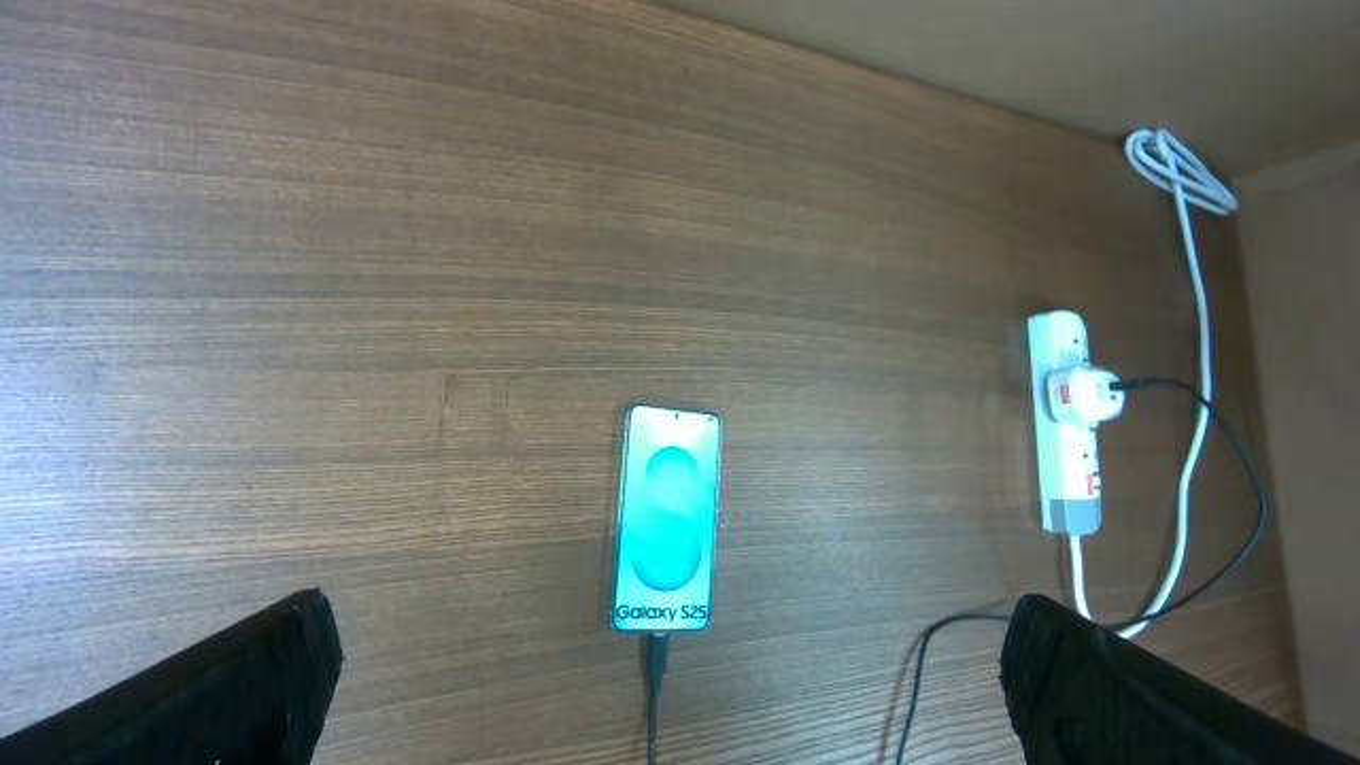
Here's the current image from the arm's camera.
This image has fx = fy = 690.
If the white adapter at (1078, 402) swapped spots with whatever lies at the centre of the frame, would the white adapter head left or right?

left

If this photo were rotated a quarter turn anticlockwise, which part would the white adapter end up in, top or bottom?

top

